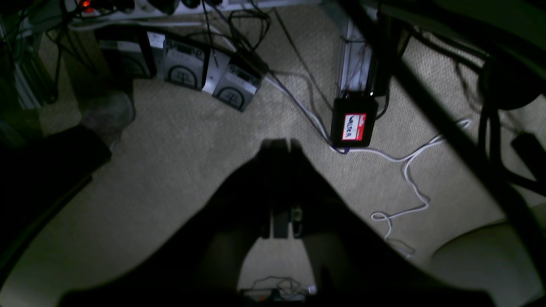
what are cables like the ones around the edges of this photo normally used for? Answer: they're normally used to carry power or data between devices.
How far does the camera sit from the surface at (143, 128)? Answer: About 70.6 centimeters
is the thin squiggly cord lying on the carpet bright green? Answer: no, the thin squiggly cord on the carpet is white.
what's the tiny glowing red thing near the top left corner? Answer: a small red light
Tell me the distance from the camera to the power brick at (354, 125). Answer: About 58.4 centimeters
